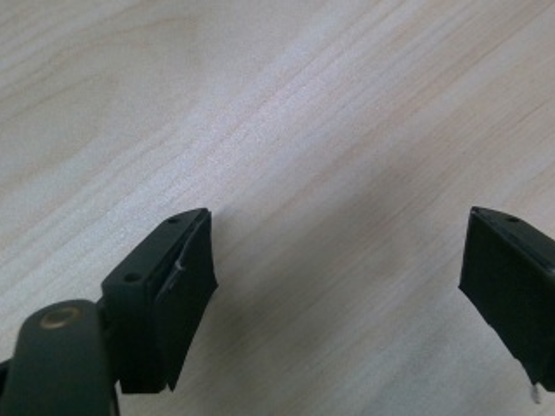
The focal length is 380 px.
The spot at [372, 163] — depth?
A. 119 millimetres
B. 449 millimetres
C. 185 millimetres
D. 288 millimetres
Answer: A
Can you tell how far the spot at [130, 56] is from the camera?
A. 54 millimetres
B. 113 millimetres
Answer: B
Estimate the camera's range to the spot at [30, 229].
A. 196 millimetres
B. 108 millimetres
Answer: B
Measure the straight-line distance from the spot at [406, 299] to the spot at [130, 56].
A. 241 millimetres
B. 112 millimetres
Answer: B
i need the depth for the spot at [406, 299]
A. 219 millimetres
B. 118 millimetres
Answer: B
How far away does the spot at [0, 179] sit from the point where this was shot?
A. 108 millimetres
B. 153 millimetres
C. 305 millimetres
D. 216 millimetres
Answer: A
Distance of the spot at [92, 184] from the lens?
A. 110 millimetres
B. 225 millimetres
C. 158 millimetres
Answer: A
How far is the spot at [0, 179] to the spot at [78, 40]?
A. 45 millimetres
B. 22 millimetres
C. 11 millimetres
Answer: A
